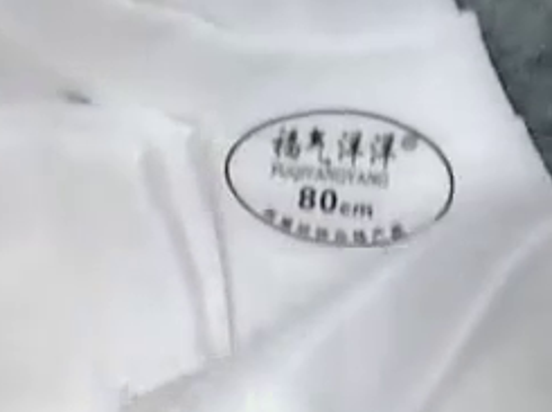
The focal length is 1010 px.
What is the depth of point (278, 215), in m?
0.144
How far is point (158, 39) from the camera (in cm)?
13.6
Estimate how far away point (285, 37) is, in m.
0.136
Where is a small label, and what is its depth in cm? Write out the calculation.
Pixel: (348, 178)
Endpoints: (226, 178), (453, 178)
Apparent size = 453 - 226 = 227 px
Physical size ~ 3.1 cm
Distance from the camera = focal length * physical size / apparent size = 1010 * 3.1 / 227 = 13.8 cm
